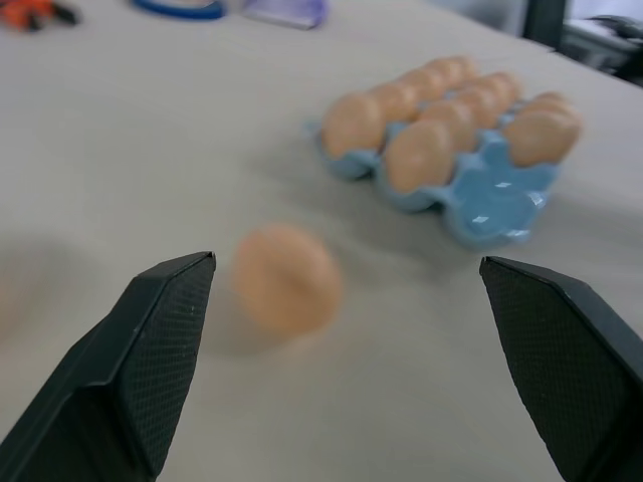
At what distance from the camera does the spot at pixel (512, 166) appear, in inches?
10.4 inches.
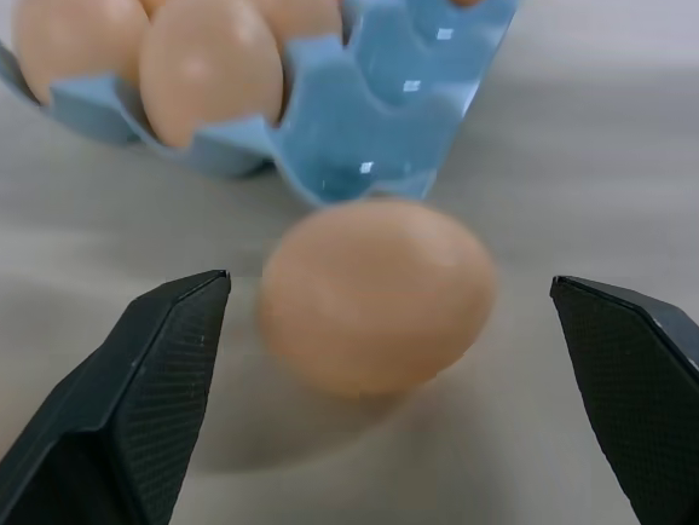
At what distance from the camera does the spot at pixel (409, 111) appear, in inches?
6.0 inches.
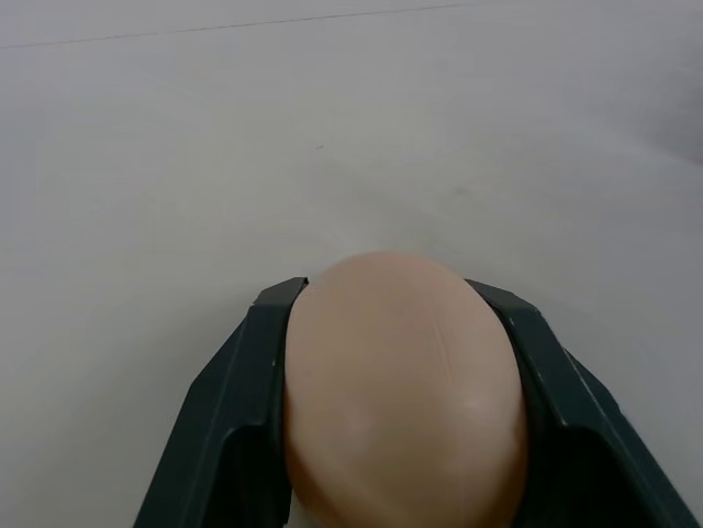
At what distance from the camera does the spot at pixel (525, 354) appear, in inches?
2.6 inches.
